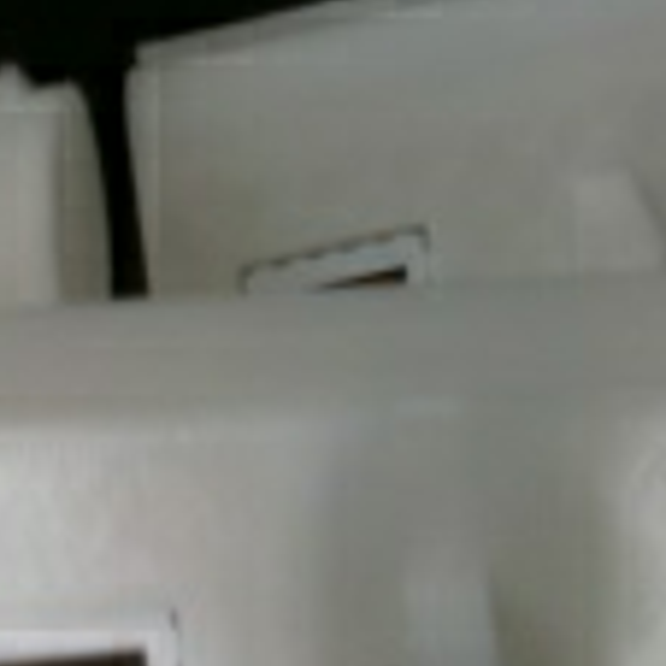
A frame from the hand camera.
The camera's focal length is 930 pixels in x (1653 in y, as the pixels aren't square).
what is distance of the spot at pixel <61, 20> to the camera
137 millimetres.
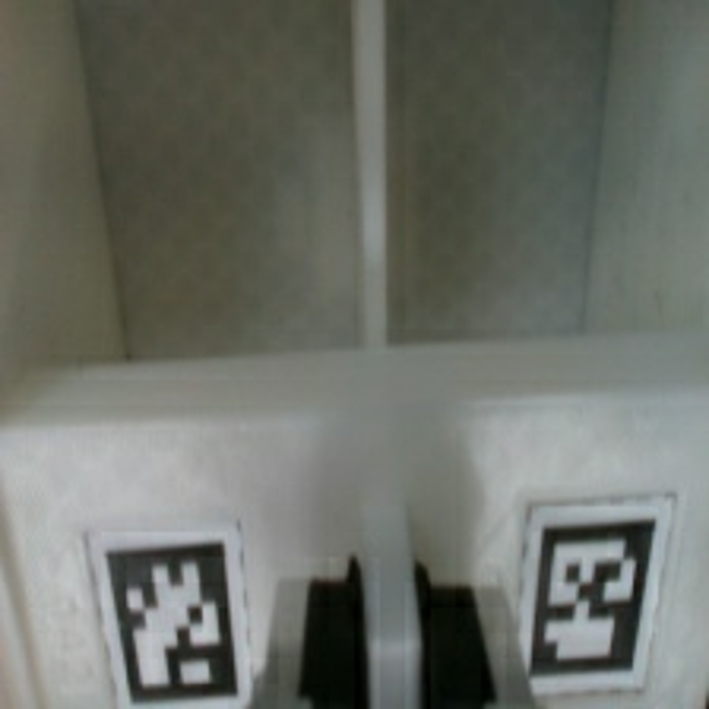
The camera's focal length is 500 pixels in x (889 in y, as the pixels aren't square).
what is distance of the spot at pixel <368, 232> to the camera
88 millimetres.
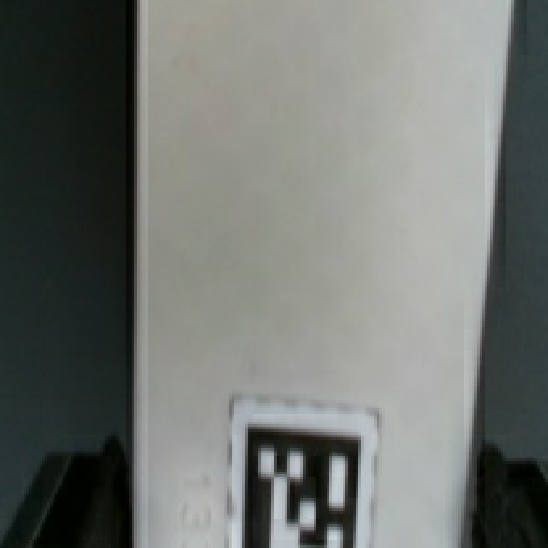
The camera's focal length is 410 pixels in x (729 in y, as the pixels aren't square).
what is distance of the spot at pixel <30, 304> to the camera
99 millimetres.
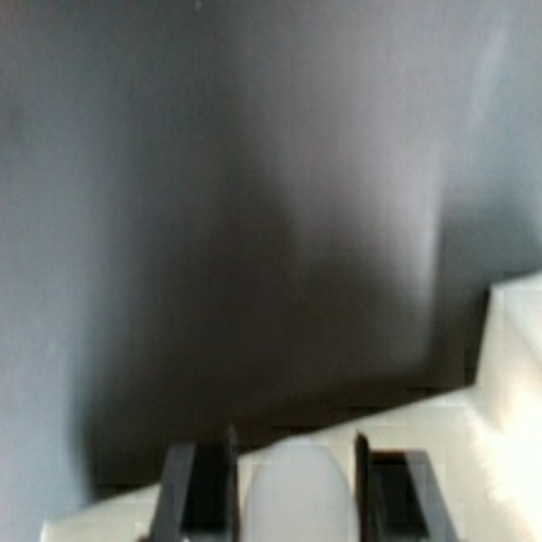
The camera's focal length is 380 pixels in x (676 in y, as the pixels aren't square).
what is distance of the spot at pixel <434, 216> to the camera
99 millimetres.
